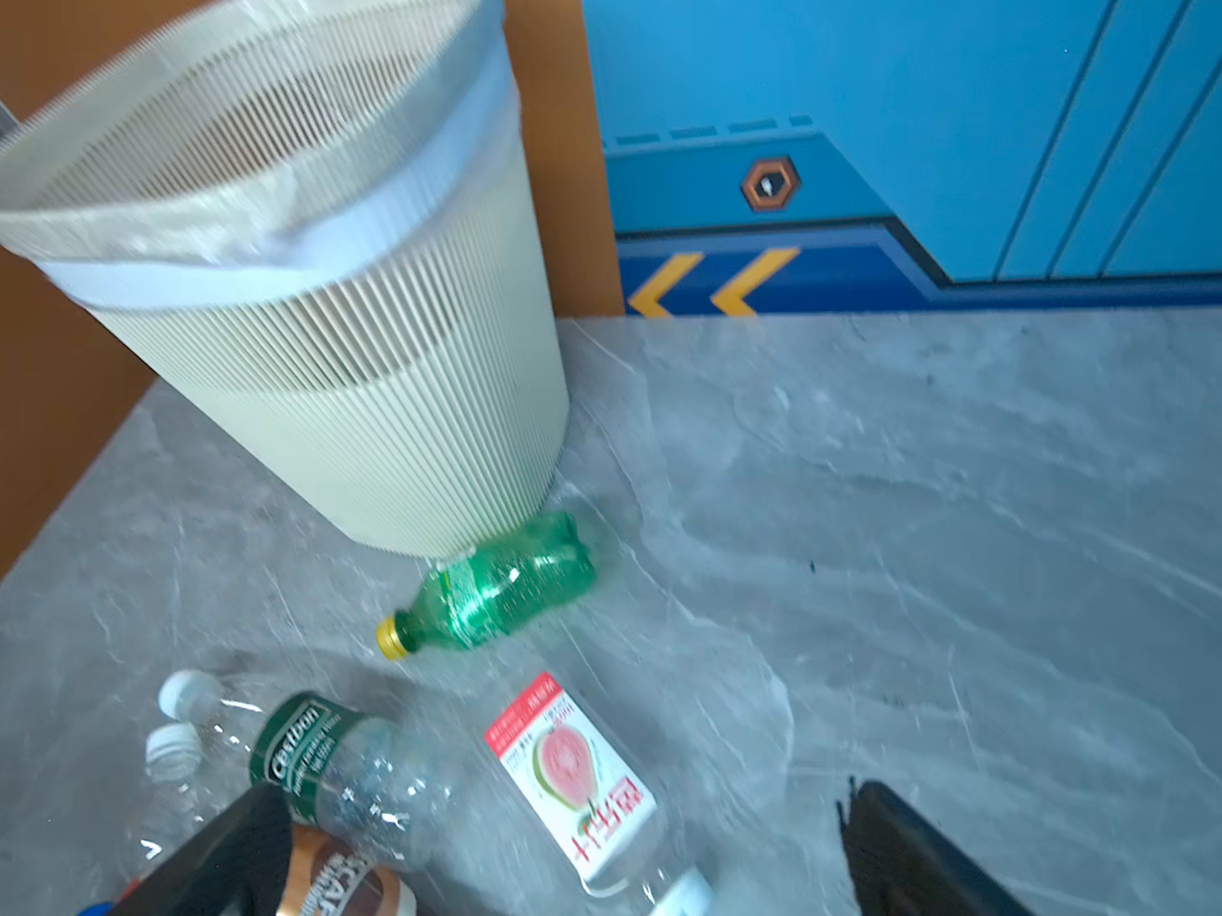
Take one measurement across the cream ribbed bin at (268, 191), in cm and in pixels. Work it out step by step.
Physical size ≈ 24.5 cm
Opposite edges: (198, 405), (504, 43)
Size in the image = √((504 - 198)² + (405 - 43)²) = 474 px
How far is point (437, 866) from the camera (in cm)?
34.5
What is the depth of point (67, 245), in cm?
23.2
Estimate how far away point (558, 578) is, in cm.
37.7
